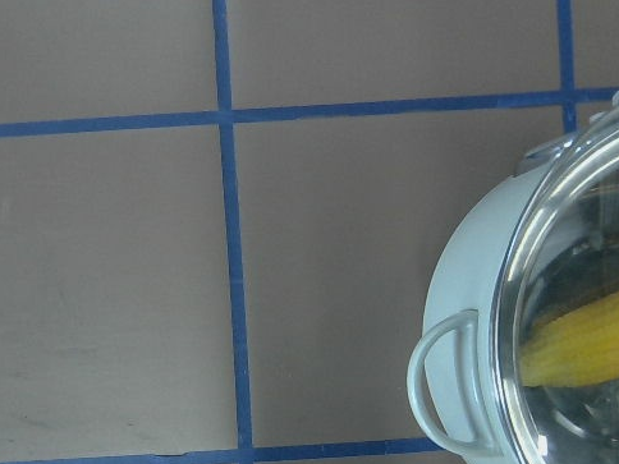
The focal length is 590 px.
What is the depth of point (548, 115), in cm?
41.7
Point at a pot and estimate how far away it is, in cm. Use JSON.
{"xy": [573, 229], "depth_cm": 35.8}
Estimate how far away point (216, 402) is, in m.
0.413
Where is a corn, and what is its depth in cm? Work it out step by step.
Location: (613, 338)
Edge pixels: (589, 302), (611, 379)
Apparent size = sqrt((611 - 589)**2 + (379 - 302)**2) = 80 px
Real size ~ 4.4 cm
Depth = focal length * real size / apparent size = 590 * 4.4 / 80 = 32.5 cm
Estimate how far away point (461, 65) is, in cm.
41.8
